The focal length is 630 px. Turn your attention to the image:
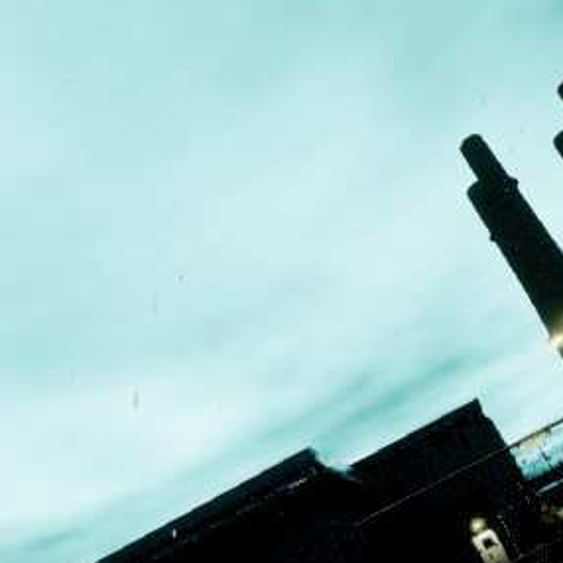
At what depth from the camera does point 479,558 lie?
3787 centimetres

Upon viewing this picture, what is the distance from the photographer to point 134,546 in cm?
3099

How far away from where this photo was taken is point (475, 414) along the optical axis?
56.8m

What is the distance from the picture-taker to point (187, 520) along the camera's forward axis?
30.6m
